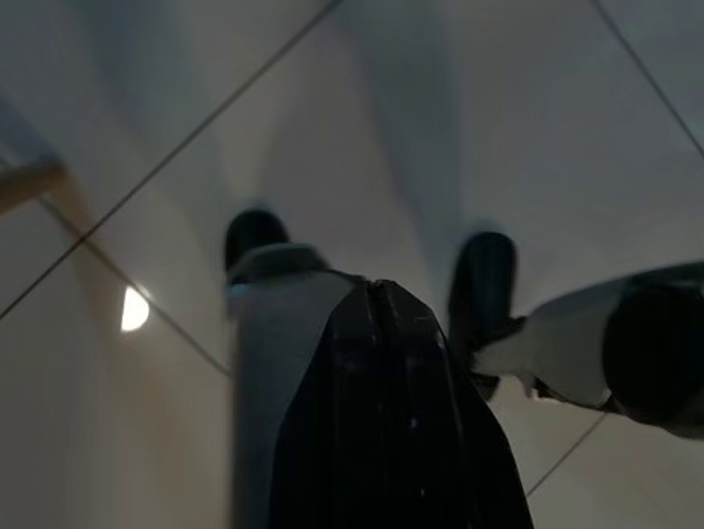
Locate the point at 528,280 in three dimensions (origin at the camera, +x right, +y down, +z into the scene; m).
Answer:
(0.193, 0.017, 0.672)

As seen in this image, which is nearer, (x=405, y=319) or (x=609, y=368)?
(x=405, y=319)

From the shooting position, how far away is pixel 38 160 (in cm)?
54.0

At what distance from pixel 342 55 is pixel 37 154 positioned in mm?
302

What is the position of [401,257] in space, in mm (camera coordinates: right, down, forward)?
(51, -8, 632)

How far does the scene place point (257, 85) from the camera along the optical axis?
57.0 centimetres

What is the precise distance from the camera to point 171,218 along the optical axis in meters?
0.580

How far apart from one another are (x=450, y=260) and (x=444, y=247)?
17 millimetres

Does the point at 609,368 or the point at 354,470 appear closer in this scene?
the point at 354,470

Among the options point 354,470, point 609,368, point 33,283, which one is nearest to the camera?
point 354,470

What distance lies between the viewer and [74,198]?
1.822 ft

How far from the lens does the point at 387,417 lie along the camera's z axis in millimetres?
74

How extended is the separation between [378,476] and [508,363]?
473 millimetres

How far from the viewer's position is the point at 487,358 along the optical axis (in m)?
0.555

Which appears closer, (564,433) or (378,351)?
(378,351)

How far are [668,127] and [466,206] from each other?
10.18 inches

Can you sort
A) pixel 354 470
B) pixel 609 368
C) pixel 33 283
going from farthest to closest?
pixel 33 283, pixel 609 368, pixel 354 470

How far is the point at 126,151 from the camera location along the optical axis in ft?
1.829

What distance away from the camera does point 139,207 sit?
57.1cm

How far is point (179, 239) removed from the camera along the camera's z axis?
58.6cm

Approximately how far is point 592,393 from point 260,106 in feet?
1.252

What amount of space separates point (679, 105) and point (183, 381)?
0.621 m

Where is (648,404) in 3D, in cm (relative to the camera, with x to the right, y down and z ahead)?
(16.5, 7.7, 34.5)
